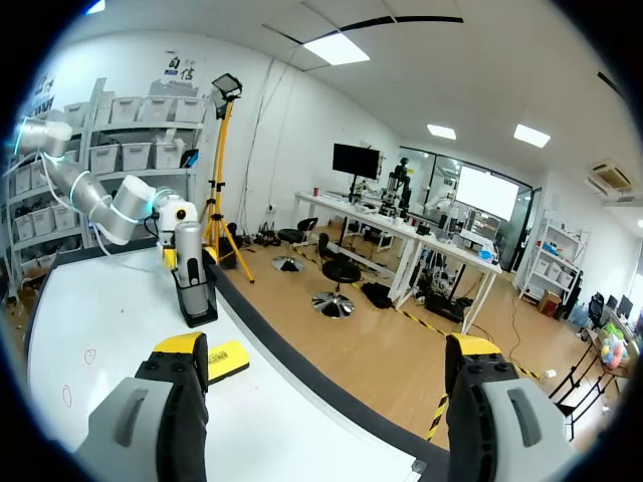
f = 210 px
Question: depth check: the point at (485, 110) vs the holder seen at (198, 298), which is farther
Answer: point at (485, 110)

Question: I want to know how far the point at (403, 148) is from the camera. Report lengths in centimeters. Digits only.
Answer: 517

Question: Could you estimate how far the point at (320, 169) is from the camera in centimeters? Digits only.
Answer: 348

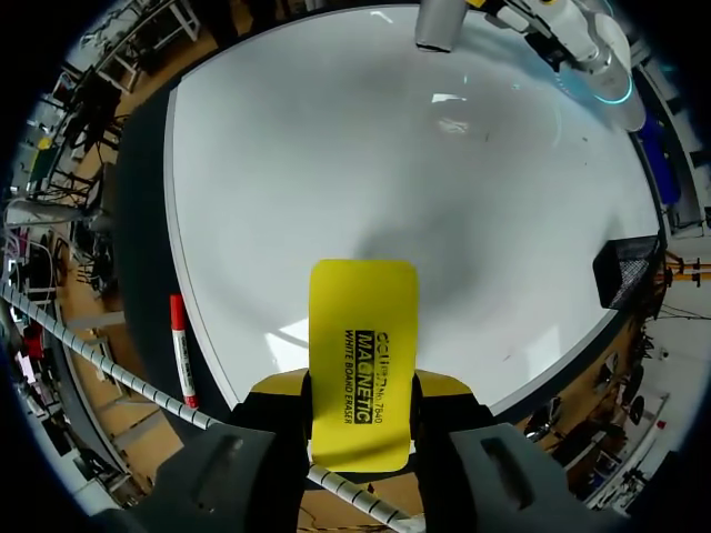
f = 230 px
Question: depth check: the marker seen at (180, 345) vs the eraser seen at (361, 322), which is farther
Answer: marker

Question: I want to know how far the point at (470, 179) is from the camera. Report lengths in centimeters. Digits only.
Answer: 19

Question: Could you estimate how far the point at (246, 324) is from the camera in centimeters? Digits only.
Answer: 19

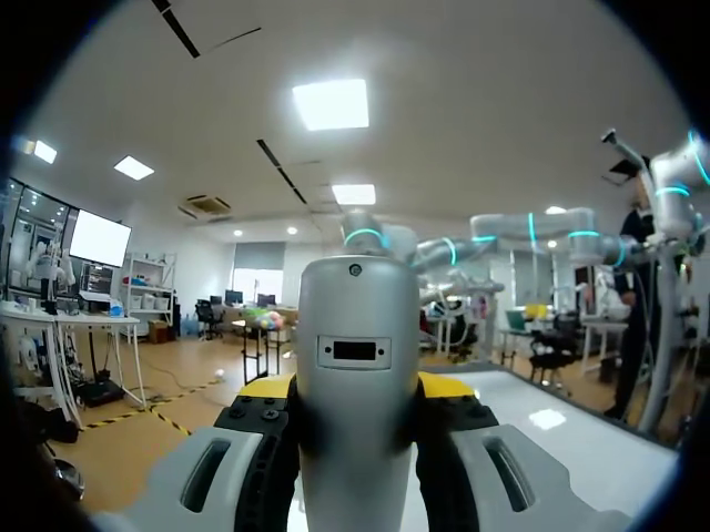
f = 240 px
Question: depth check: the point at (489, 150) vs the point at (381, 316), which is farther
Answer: point at (489, 150)

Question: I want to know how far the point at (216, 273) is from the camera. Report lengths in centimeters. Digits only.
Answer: 512

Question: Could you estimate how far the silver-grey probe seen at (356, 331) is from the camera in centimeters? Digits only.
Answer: 8

